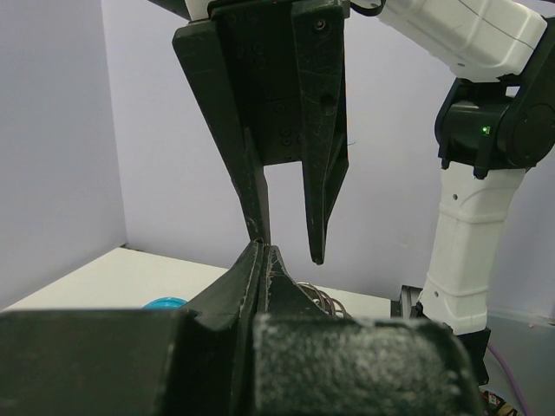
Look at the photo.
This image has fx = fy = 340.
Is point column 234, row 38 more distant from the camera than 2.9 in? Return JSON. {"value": true}
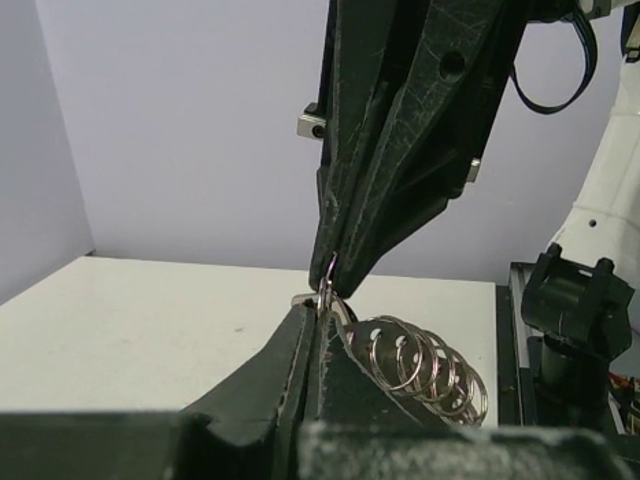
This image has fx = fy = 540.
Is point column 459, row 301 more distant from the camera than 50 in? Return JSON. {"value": false}
